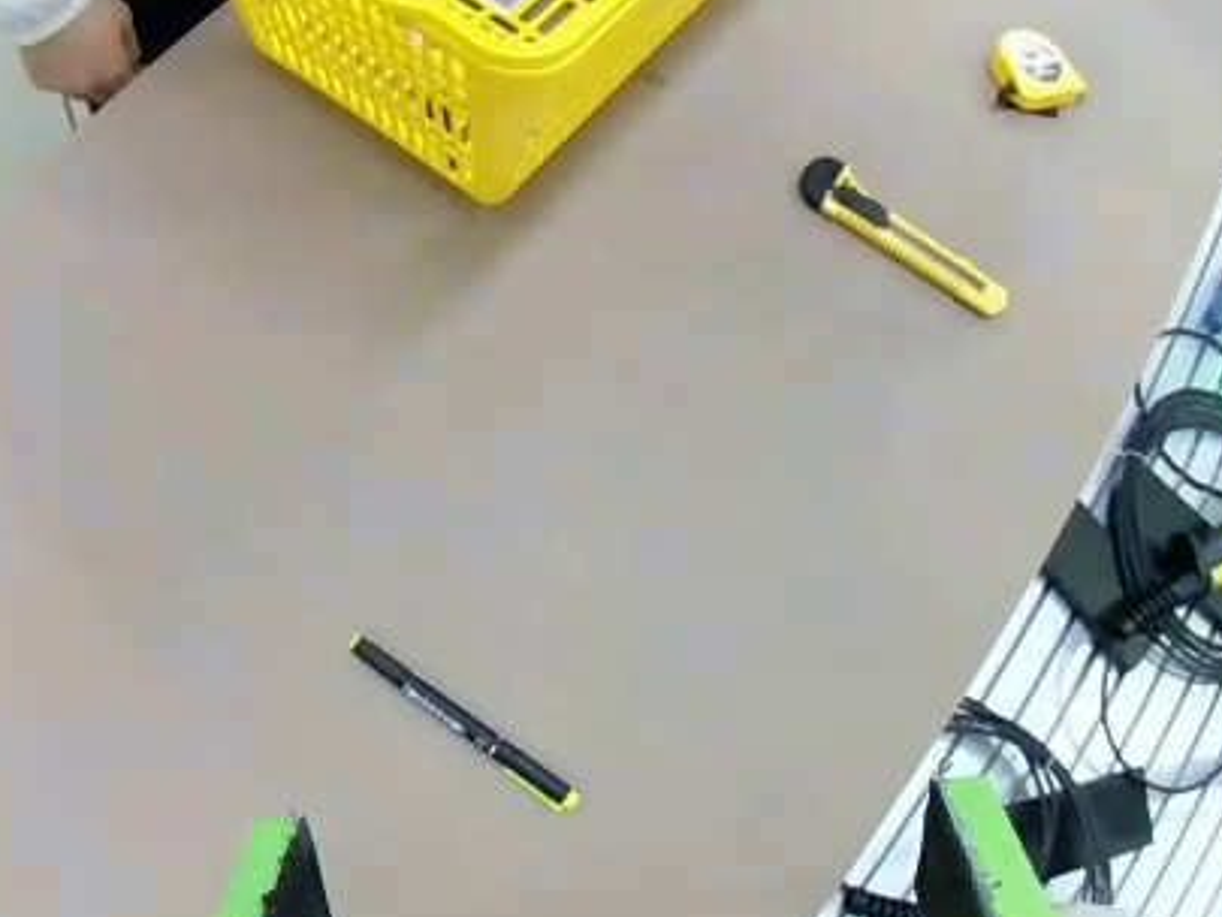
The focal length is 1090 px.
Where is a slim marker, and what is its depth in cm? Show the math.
Pixel: (466, 725)
Endpoints: (351, 640), (573, 807)
Size in the image = √((573 − 351)² + (807 − 640)²) = 278 px
True size ≈ 13.5 cm
Distance from the camera = focal length × true size / size in the image = 1090 × 13.5 / 278 = 52.9 cm
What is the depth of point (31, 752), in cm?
49.8
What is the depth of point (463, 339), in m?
0.58
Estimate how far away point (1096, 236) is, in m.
0.65
